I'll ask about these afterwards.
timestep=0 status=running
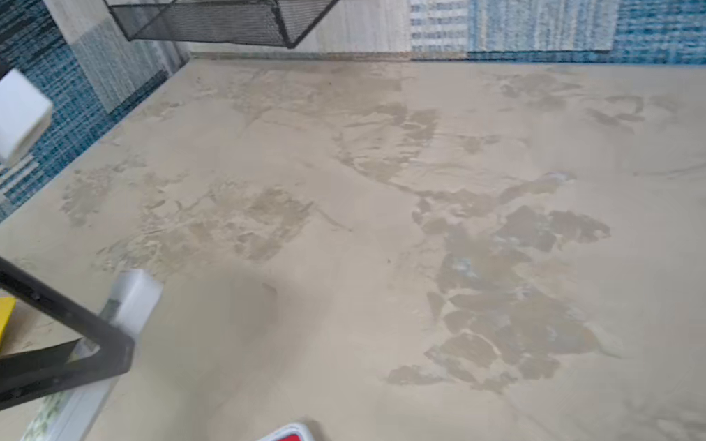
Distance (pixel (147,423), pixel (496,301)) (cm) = 24.8
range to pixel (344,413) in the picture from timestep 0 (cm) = 28.2
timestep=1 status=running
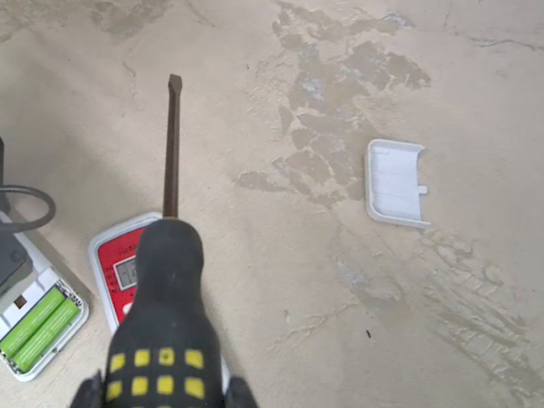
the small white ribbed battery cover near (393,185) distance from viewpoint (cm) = 33.3
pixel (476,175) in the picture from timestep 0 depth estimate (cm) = 41.4
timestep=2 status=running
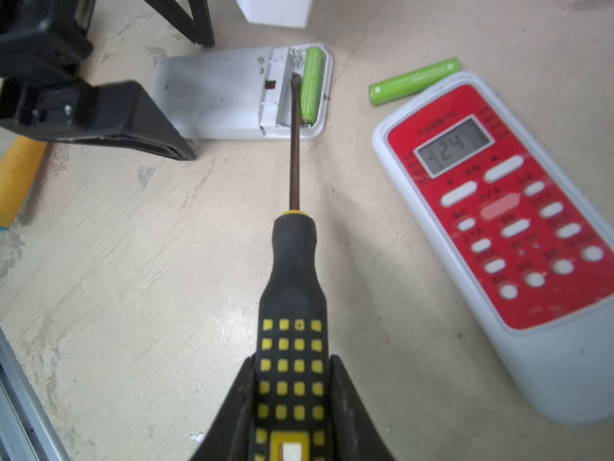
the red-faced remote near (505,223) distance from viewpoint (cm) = 10.9
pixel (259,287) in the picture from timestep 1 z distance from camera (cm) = 29.3
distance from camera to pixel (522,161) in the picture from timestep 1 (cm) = 36.4
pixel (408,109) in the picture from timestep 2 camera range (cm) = 12.8
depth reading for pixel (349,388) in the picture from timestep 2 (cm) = 7.1
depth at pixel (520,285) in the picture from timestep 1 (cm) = 32.7
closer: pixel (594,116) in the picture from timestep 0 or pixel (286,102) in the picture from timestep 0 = pixel (594,116) in the picture from timestep 0
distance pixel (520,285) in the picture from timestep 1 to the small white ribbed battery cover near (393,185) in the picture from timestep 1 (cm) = 8.9
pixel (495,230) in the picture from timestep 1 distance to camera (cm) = 33.9
